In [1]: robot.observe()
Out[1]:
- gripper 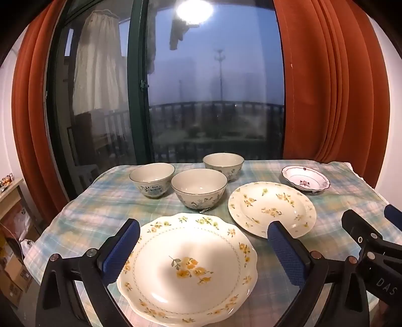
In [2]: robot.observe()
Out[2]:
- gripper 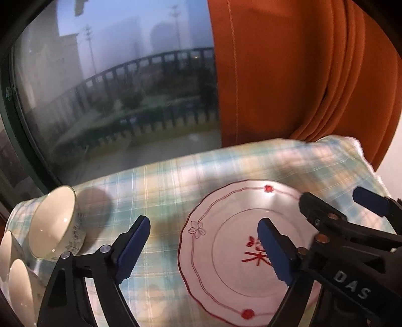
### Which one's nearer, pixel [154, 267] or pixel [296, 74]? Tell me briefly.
Going with pixel [154, 267].

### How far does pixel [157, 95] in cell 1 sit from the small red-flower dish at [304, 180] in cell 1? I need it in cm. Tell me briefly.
About 77.7 cm, straight-line.

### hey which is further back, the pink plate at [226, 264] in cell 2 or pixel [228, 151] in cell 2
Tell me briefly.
Pixel [228, 151] in cell 2 is more distant.

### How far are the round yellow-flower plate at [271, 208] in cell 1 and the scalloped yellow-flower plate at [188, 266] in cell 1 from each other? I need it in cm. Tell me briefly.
It comes to 23.4 cm.

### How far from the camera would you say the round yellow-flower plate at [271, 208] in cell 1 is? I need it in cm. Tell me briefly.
Its depth is about 34.2 cm.

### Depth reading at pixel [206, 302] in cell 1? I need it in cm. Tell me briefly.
I'd say 16.3 cm.

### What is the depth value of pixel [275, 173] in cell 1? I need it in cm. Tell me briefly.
Around 53.5 cm.

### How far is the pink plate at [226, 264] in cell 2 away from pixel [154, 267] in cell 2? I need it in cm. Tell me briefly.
It comes to 8.6 cm.

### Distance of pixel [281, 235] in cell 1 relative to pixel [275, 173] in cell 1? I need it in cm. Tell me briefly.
That's roughly 50.9 cm.

